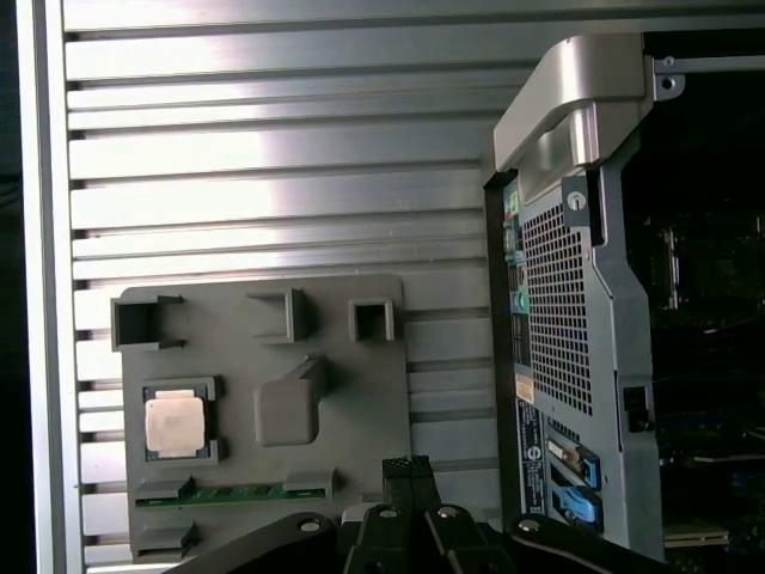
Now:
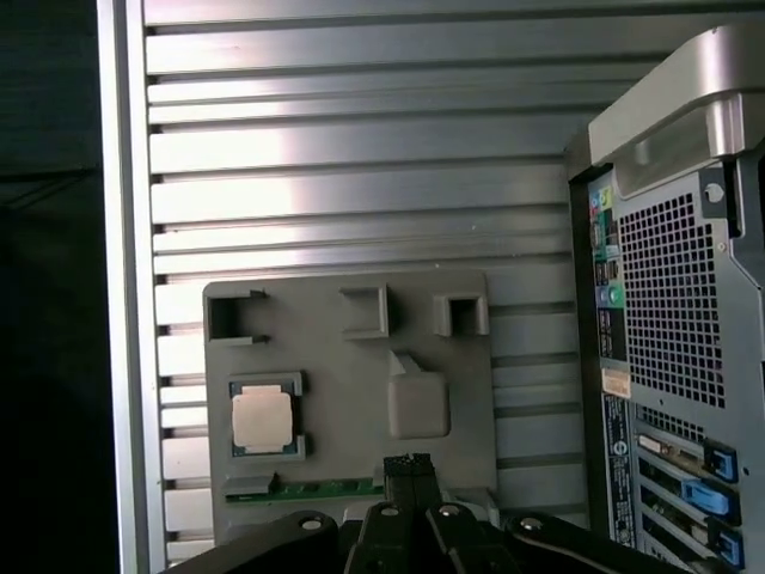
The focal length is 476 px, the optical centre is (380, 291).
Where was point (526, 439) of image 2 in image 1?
[443, 444]
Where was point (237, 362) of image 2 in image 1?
[152, 367]
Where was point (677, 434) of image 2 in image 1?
[568, 441]
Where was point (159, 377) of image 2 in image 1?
[78, 382]
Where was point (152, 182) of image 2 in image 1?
[72, 187]
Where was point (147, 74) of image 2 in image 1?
[67, 80]
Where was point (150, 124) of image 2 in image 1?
[69, 130]
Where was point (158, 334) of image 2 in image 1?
[77, 339]
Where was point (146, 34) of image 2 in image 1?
[66, 39]
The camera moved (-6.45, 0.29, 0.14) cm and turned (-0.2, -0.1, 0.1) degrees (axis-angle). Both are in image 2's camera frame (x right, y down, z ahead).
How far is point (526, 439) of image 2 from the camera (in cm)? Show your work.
In image 1: (443, 444)
Lens distortion: small
Corrected for the turn = (443, 444) rotated by (0.2, 0.1, -0.1) degrees = (444, 442)
Shift in x = 444 - 526 = -82 px
Pixels from centre = 444 - 380 = 64 px
Depth = (focal length × move right - pixels from centre × move ahead) / shift = (476 × (-6.45) - 64 × 0.14) / (-82) = (-3070.2 - 8.96) / (-82) = -3079.16 / (-82) = 37.6 cm
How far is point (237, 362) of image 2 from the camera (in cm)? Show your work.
In image 1: (152, 367)
Lens distortion: small
Corrected for the turn = (152, 367) rotated by (0.2, 0.1, -0.1) degrees = (153, 366)
Shift in x = 153 - 237 = -84 px
Pixels from centre = 153 - 380 = -227 px
Depth = (focal length × move right - pixels from centre × move ahead) / shift = (476 × (-6.45) - (-227) × 0.14) / (-84) = (-3070.2 - (-31.78)) / (-84) = -3038.42 / (-84) = 36.2 cm
